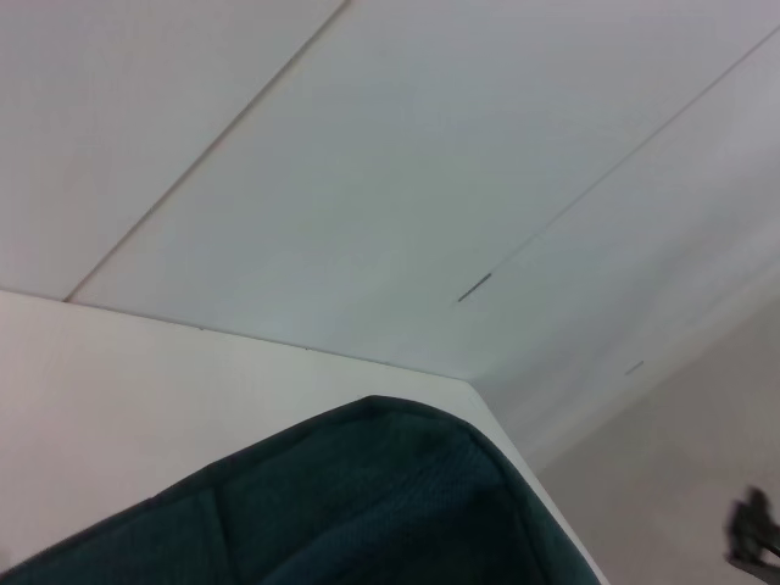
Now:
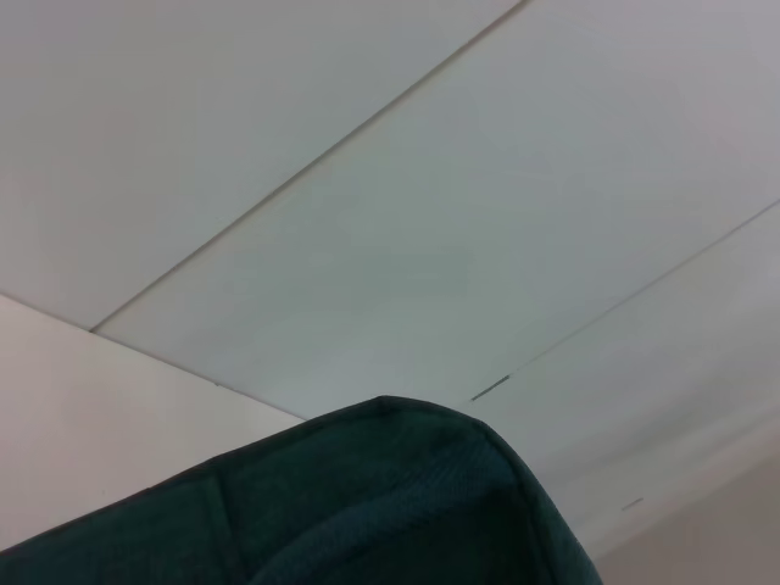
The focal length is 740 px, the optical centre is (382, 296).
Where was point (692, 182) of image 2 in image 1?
[648, 56]
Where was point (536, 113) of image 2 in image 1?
[470, 18]
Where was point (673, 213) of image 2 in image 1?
[632, 91]
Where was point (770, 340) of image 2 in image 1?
[754, 194]
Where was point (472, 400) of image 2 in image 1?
[458, 301]
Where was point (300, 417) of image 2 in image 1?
[292, 343]
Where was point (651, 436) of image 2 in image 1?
[646, 303]
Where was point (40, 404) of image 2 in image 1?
[27, 382]
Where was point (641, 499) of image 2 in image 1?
[646, 360]
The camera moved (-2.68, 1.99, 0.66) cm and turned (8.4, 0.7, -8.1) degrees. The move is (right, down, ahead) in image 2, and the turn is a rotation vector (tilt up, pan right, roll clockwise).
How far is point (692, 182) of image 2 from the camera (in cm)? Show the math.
In image 1: (648, 56)
Lens distortion: small
With the camera's turn undone = (648, 56) rotated by (-8.4, -0.7, 8.1) degrees = (652, 209)
Parallax in x = 652 − 692 = -40 px
Pixels from centre = 652 − 382 = 270 px
Depth = (focal length × move right − pixels from centre × move ahead) / parallax = (740 × (-2.68) − 270 × 0.66) / (-40) = (-1983.2 − 178.2) / (-40) = -2161.4 / (-40) = 54.0 cm
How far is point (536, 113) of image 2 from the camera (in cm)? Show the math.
In image 1: (470, 18)
Lens distortion: small
With the camera's turn undone = (470, 18) rotated by (-8.4, -0.7, 8.1) degrees = (487, 150)
Parallax in x = 487 − 536 = -49 px
Pixels from centre = 487 − 382 = 105 px
Depth = (focal length × move right − pixels from centre × move ahead) / parallax = (740 × (-2.68) − 105 × 0.66) / (-49) = (-1983.2 − 69.3) / (-49) = -2052.5 / (-49) = 41.9 cm
